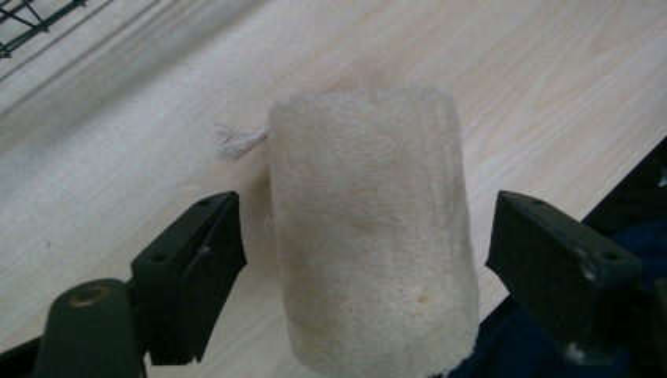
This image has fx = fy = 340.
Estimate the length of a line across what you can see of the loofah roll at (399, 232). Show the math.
Real span ~ 5.5 cm
Endpoints: (275, 247), (469, 224)
Span in the image = sqrt((469 - 275)**2 + (247 - 224)**2) = 195 px
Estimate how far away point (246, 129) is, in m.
0.127
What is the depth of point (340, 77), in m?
0.134
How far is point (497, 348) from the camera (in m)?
0.234
